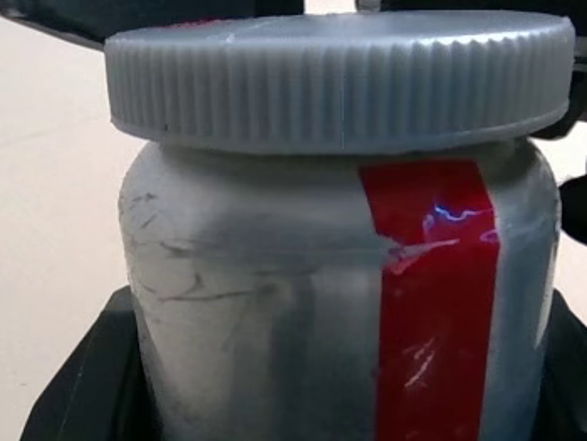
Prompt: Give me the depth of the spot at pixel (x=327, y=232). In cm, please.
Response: 6.8

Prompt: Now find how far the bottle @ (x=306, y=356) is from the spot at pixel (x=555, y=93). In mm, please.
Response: 40

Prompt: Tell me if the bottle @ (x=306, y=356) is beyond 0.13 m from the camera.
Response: No

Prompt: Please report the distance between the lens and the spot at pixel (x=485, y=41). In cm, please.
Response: 6.7

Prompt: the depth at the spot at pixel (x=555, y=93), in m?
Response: 0.074

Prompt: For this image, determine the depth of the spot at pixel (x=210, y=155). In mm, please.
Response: 73

